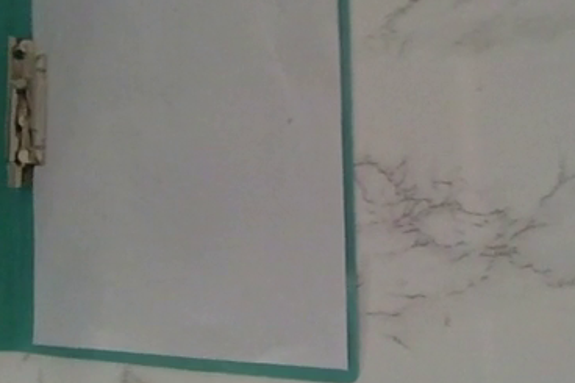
Question: Length of the small white fastener at <25, 113> (mm)? No need to be exact. Format: JSON
Answer: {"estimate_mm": 92}

Question: For a 10 mm opening, is the small white fastener at <25, 113> narrow enough? Format: JSON
Answer: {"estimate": false}

Question: Estimate the real-world distance between the small white fastener at <25, 113> and the white files at <189, 103>. Use mm. No need to be exact. Format: JSON
Answer: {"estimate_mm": 125}

